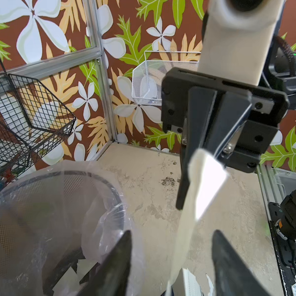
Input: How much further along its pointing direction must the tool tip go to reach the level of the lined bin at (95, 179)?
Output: roughly 19.1cm
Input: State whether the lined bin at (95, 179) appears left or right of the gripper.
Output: left
